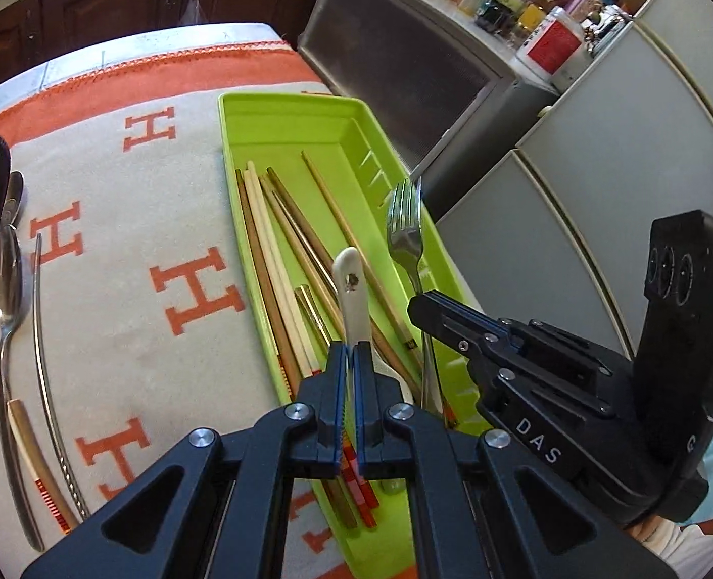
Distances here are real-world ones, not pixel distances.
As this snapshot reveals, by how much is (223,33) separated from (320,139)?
25.9 cm

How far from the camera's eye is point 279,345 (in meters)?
0.17

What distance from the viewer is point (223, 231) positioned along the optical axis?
0.18 meters

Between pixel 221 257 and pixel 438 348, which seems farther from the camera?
pixel 438 348

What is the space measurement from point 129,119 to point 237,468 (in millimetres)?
273

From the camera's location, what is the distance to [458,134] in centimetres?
50.3

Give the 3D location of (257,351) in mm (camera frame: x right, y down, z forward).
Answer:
(-55, 35, 167)

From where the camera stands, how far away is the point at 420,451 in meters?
0.07

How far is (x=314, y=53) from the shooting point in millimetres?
684

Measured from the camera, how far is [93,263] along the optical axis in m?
0.14

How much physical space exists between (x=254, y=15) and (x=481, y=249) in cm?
85.1

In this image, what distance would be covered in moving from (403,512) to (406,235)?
0.556 ft

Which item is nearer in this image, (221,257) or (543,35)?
(221,257)

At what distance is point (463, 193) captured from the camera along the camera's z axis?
644mm

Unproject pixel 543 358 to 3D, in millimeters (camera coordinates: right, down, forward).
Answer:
(95, 37, 135)

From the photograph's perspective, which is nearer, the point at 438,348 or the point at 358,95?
the point at 438,348

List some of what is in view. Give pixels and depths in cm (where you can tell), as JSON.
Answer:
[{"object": "white ceramic spoon", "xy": [350, 281], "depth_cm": 11.9}, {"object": "cloth", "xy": [122, 262], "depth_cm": 14.9}, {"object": "metal spoon", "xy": [6, 281]}, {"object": "green tray", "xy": [278, 115], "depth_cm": 20.4}]

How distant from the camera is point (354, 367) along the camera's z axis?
0.10 m
